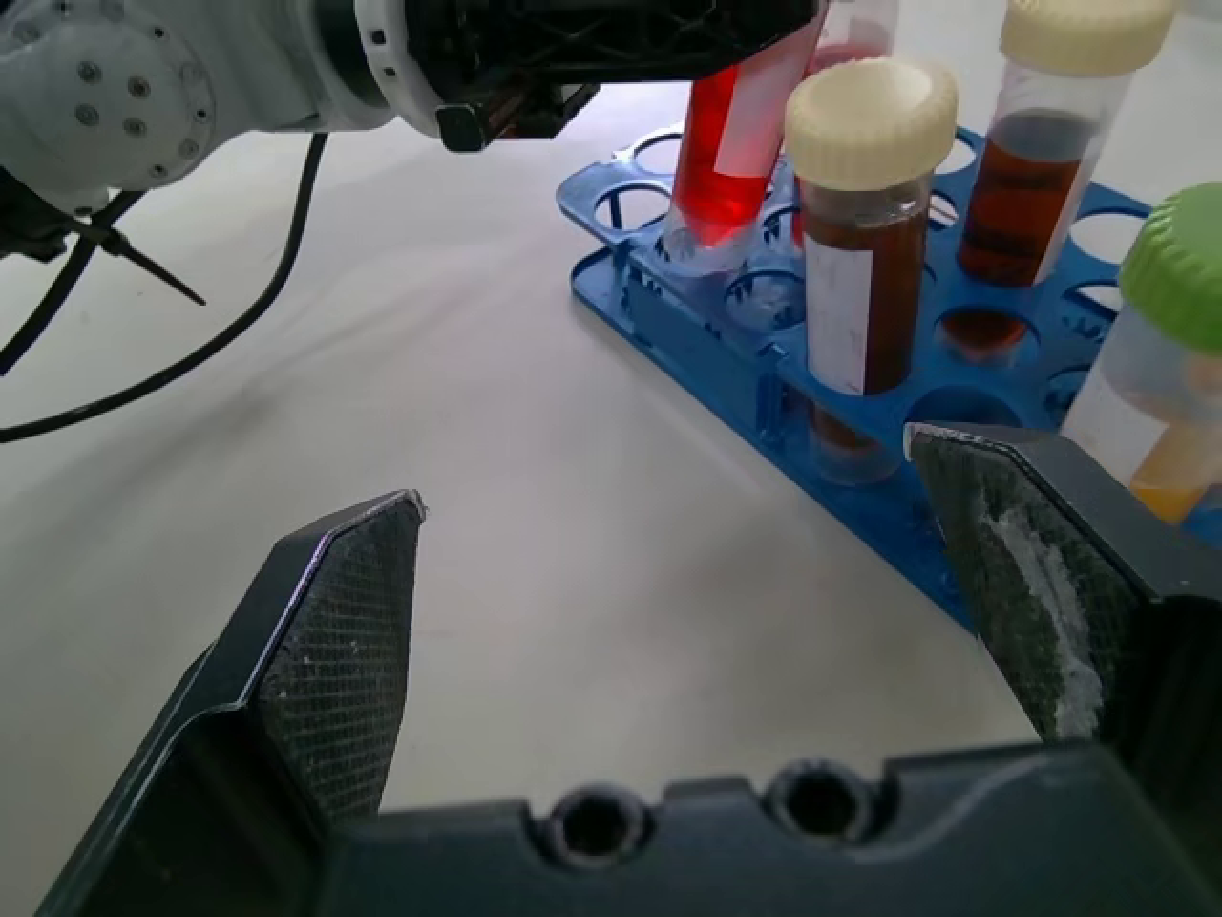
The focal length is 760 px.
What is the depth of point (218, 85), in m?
0.207
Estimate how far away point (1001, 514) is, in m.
0.080
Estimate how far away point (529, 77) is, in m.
0.190
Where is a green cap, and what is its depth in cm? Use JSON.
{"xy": [1173, 266], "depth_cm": 12.0}
